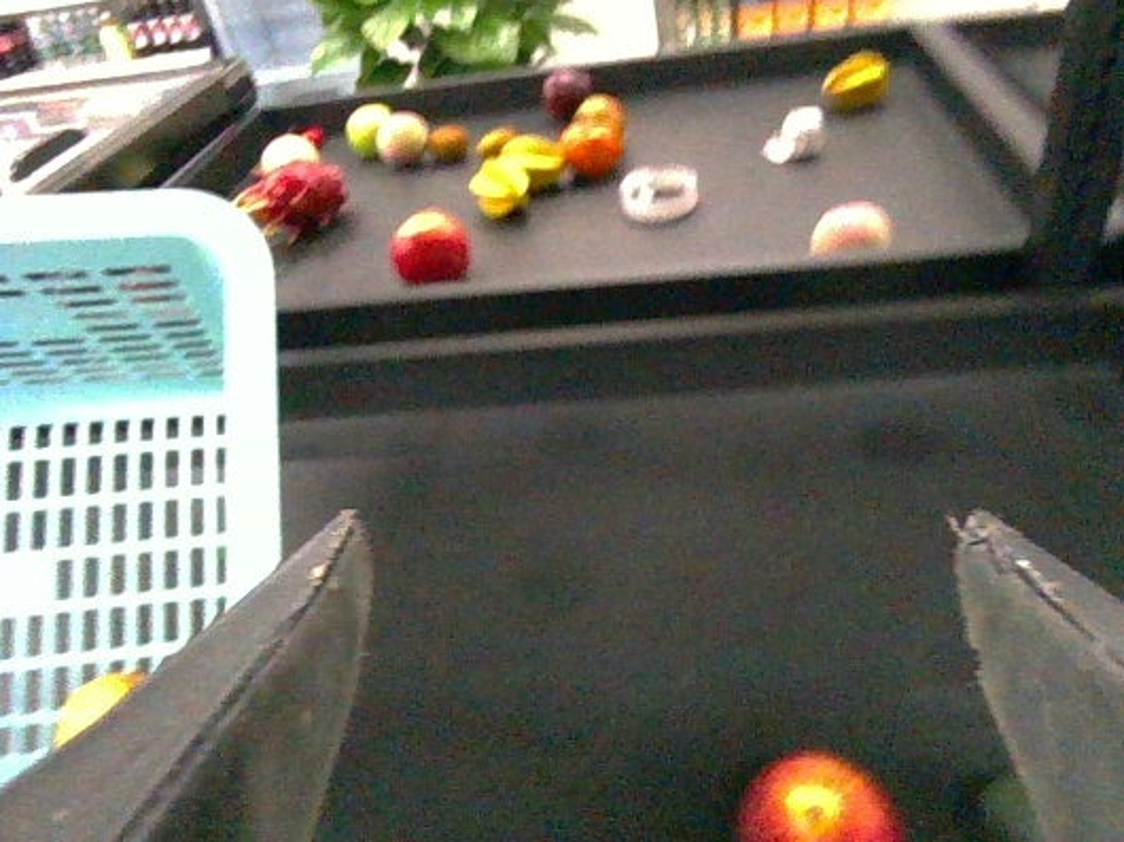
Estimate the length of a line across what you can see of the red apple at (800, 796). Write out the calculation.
True size ≈ 7.4 cm
Edge pixels: (743, 796), (887, 796)
Size in pixels = 887 − 743 = 144 px
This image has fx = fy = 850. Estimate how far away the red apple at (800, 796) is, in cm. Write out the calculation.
Depth = focal length × true size ÷ size in pixels = 850 × 7.4 ÷ 144 = 43.7 cm
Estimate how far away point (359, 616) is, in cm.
9.5
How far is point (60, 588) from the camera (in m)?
0.462
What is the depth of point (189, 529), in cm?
47.7
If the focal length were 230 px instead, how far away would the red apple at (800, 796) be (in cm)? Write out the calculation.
Depth = focal length × true size ÷ size in pixels = 230 × 7.4 ÷ 144 = 11.8 cm
